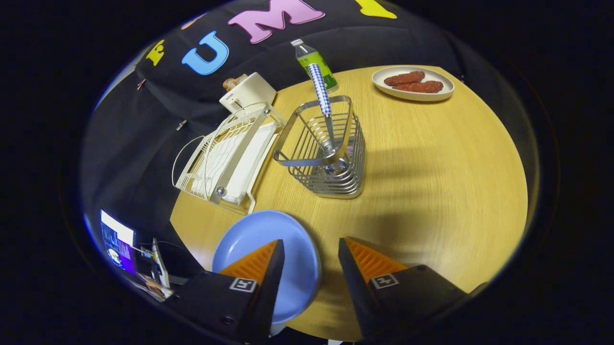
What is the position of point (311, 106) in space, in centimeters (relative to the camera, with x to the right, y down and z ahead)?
(0.0, -10.2, 17.3)

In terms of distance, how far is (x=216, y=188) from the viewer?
0.686 feet

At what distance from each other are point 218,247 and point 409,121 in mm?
409

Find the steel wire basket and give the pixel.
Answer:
[326,154]

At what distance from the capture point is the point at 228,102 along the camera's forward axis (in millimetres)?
391

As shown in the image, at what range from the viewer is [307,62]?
10.75 inches

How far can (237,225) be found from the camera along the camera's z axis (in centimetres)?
22.8

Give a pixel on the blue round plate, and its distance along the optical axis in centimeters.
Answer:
(254, 239), 21.6 centimeters

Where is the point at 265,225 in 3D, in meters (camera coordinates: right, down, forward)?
(-0.069, 0.080, 0.220)

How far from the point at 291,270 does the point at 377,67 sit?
2.061 ft

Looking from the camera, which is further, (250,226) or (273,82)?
(273,82)

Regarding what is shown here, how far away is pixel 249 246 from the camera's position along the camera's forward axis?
8.38 inches

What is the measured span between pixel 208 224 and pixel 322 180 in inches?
13.13

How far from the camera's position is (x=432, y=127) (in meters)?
0.179

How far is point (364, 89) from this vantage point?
0.308 m

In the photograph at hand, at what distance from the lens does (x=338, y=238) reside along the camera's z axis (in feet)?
0.566

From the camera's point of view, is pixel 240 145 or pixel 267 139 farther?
pixel 267 139

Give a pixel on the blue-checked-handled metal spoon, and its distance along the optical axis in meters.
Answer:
(322, 103), 0.156 meters

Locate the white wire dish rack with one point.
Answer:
(220, 158)

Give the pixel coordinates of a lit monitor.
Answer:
(118, 241)

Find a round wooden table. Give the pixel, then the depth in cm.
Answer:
(431,182), 14.9 cm

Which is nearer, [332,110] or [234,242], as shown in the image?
[234,242]

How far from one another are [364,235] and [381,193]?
6.1cm
